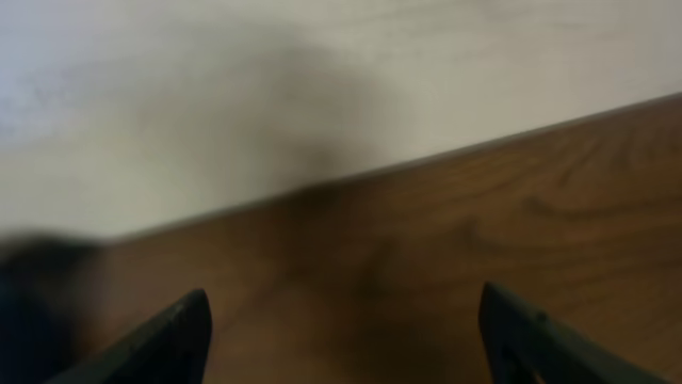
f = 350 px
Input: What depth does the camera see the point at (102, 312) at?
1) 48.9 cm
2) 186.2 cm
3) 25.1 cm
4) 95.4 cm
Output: 3
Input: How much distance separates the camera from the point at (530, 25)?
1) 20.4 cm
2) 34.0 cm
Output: 2
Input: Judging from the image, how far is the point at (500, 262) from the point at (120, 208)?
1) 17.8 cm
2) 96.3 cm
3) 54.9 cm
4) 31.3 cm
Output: 4
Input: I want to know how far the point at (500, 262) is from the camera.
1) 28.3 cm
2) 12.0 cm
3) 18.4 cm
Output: 1
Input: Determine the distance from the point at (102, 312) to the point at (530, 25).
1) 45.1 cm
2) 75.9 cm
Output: 1
